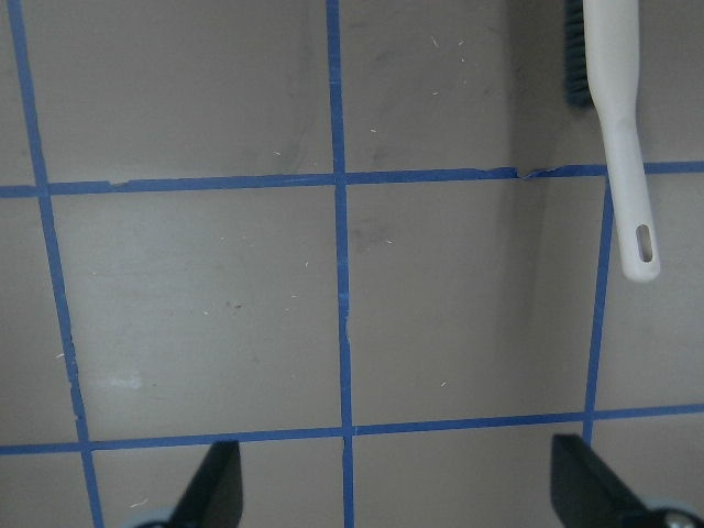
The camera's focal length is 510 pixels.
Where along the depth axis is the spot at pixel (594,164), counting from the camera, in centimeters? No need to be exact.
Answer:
44 centimeters.
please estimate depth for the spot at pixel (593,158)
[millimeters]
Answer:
440 millimeters.
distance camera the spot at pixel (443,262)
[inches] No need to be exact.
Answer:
18 inches.
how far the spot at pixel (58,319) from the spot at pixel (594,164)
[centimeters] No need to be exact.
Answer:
48 centimeters.
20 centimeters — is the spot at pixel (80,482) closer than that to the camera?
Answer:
No.
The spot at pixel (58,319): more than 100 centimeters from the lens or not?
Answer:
No.
